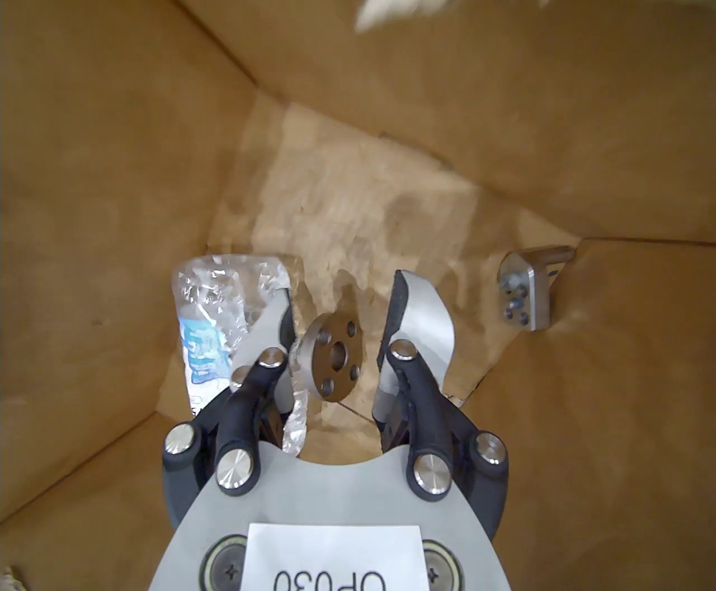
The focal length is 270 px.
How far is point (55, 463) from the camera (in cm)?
14.8
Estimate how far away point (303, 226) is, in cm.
18.3
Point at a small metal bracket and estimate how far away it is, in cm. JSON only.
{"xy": [530, 293], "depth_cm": 13.8}
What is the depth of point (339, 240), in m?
0.180
